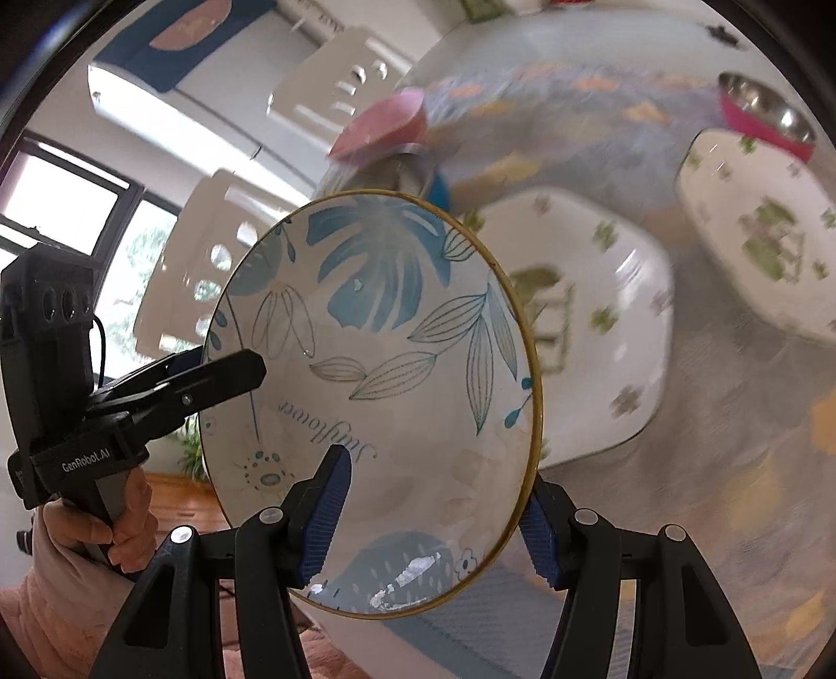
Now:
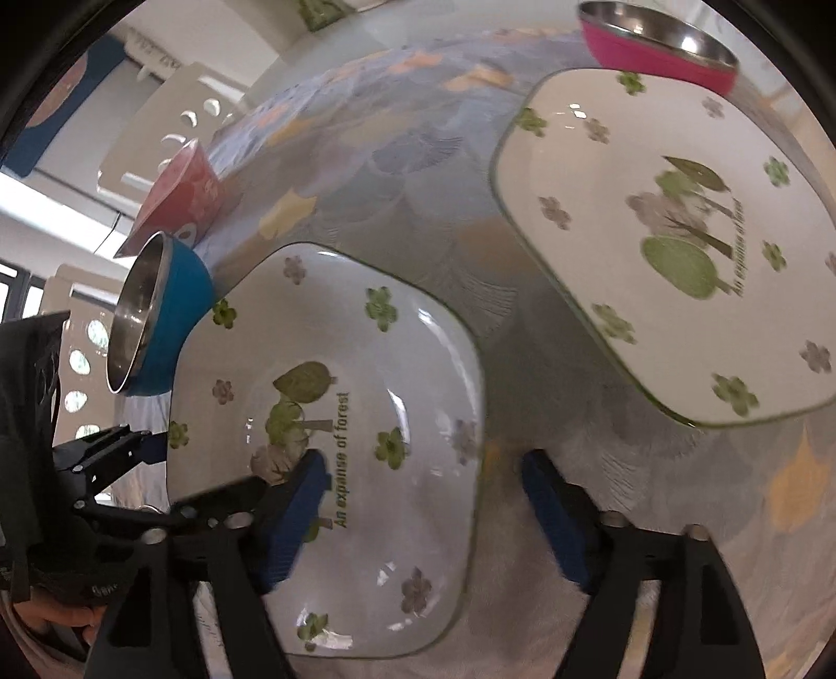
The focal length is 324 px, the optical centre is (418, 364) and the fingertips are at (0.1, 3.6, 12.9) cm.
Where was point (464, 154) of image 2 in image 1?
[647, 167]
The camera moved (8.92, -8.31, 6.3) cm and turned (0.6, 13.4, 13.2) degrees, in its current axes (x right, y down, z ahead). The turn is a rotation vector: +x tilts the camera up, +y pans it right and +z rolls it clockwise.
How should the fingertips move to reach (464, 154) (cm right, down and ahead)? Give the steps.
Same point in image 1: (647, 167)
Lens distortion: too large to triangulate
Depth by eye ≈ 19.1 cm
Right of the camera ≈ 3.2 cm
Down from the camera ≈ -14.8 cm
From the fingertips = (right, down, depth) - fingertips = (3.2, -14.8, 19.1) - (0.1, 3.6, 12.9) = (3.1, -18.4, 6.2) cm
Between the fingers? no
